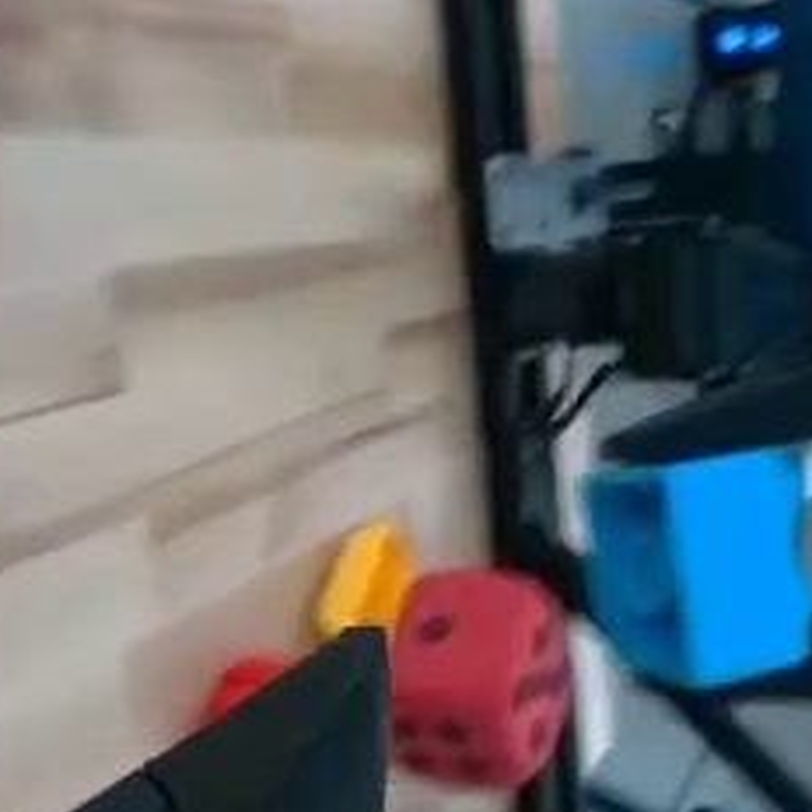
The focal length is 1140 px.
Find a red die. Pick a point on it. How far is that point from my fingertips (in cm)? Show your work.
Where the fingertips would meet: at (622, 668), depth ≈ 11.0 cm
Red die: at (477, 680), depth ≈ 50.6 cm
Ahead = object depth - fingertip depth = 50.6 - 11.0 = 39.6 cm
Right of the fingertips ≈ -2.8 cm
Down from the fingertips ≈ 7.5 cm
Total distance = √(ahead² + right² + down²) = √(39.6² + (-2.8)² + 7.5²) = 40.4 cm
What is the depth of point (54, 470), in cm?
36.7
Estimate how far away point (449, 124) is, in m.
0.623
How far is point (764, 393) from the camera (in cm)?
17.7
